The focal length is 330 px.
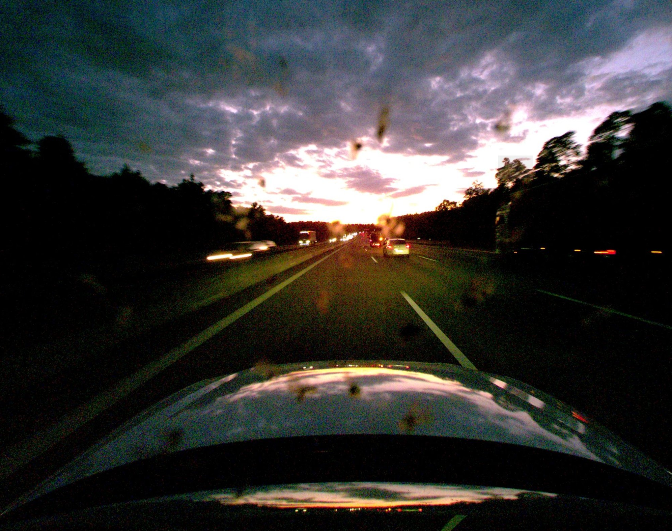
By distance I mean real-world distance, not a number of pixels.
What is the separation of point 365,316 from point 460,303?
2473mm

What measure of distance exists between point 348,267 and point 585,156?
216 ft

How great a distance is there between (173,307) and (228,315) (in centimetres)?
104

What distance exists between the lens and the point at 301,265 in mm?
18475

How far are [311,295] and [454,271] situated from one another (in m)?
7.67

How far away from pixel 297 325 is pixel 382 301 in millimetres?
2700

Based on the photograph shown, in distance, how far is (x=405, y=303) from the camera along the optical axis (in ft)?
24.6

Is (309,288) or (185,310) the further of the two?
(309,288)

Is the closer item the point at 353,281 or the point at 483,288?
the point at 483,288

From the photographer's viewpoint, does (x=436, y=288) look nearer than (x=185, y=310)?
No

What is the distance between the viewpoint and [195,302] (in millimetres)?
7381

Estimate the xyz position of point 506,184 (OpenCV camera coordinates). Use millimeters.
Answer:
(40108, -18697, 73924)

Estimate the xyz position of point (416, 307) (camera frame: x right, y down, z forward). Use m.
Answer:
(1.75, 0.89, 7.12)

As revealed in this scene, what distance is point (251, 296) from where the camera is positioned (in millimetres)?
8866

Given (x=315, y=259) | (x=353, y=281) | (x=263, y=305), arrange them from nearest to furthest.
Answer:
(x=263, y=305)
(x=353, y=281)
(x=315, y=259)

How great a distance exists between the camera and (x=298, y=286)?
10571mm

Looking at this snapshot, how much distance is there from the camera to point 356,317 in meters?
6.37

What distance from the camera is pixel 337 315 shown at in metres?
6.53

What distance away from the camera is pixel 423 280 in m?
11.4

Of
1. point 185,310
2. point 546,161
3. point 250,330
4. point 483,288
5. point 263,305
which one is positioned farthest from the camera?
point 546,161

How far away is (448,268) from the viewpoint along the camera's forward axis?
1511 cm

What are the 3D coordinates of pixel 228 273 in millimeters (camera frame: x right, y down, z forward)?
(-3073, 201, 9578)

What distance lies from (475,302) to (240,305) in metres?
5.41
